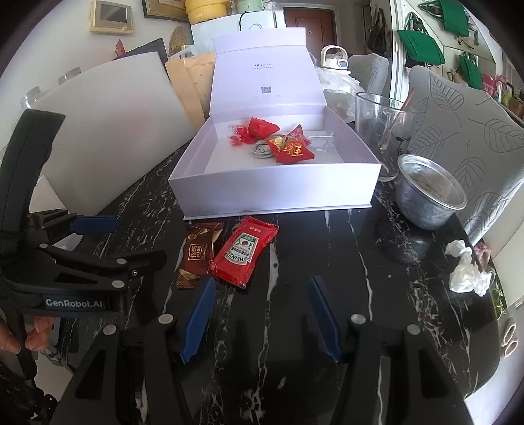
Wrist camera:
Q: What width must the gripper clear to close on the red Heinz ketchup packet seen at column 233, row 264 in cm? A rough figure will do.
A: 3 cm
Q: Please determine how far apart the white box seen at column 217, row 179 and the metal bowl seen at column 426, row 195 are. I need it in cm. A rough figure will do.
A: 21 cm
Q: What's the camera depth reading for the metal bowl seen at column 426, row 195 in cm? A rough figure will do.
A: 14 cm
